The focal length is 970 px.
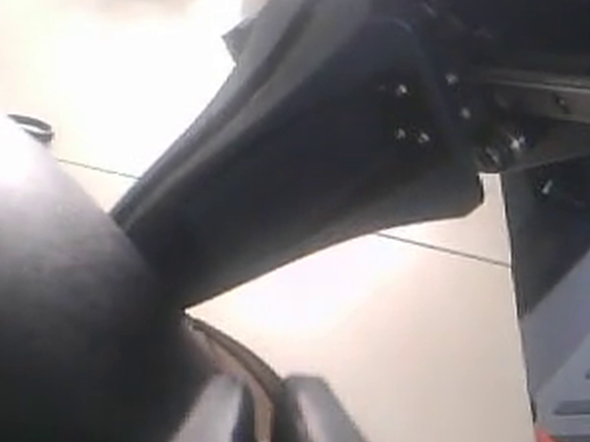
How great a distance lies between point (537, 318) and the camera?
1709mm

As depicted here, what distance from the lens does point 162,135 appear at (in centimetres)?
88.3

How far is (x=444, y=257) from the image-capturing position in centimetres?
77.5

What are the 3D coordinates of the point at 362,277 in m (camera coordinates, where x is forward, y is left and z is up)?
(0.733, -0.051, -0.042)

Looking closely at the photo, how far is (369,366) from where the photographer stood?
645 mm

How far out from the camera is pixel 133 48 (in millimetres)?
1038

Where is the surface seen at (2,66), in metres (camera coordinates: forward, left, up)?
(0.953, 0.287, 0.152)

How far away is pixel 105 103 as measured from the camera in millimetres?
920

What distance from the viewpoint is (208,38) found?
109.5 cm

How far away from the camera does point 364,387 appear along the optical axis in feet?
2.055

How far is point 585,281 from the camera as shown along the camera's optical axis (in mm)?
1646

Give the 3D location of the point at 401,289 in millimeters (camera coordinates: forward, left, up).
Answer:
(728, -80, -51)
